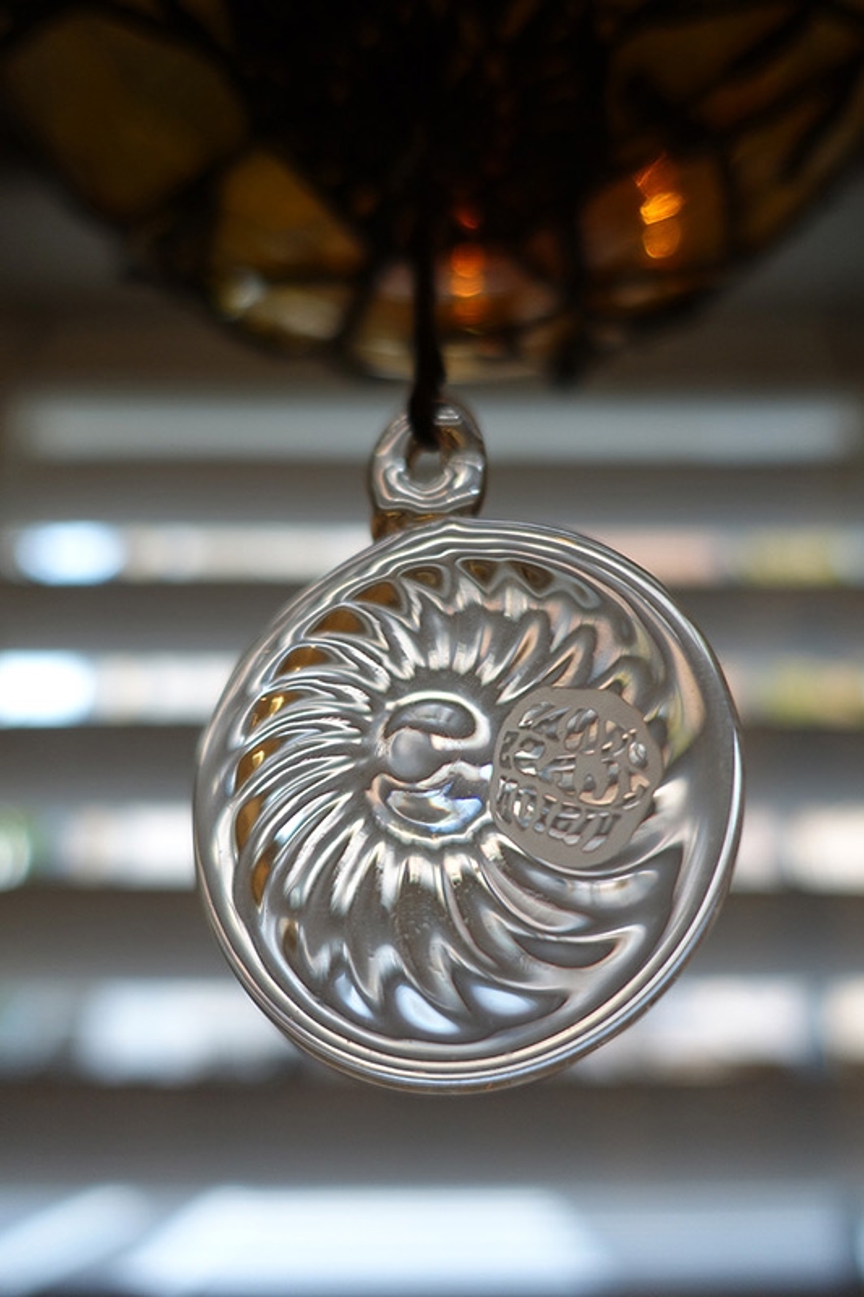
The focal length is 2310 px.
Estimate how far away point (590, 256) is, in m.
0.30
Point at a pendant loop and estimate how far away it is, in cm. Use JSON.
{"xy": [422, 490], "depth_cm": 26.5}
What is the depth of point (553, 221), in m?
0.29
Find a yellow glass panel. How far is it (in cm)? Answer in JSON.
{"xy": [279, 224], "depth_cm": 29.8}
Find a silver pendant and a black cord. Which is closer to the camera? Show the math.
Silver pendant: at (464, 791), depth ≈ 24.2 cm
Black cord: at (425, 338), depth ≈ 26.8 cm
Depths: 24.2 < 26.8
Closer: silver pendant
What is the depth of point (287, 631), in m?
0.25
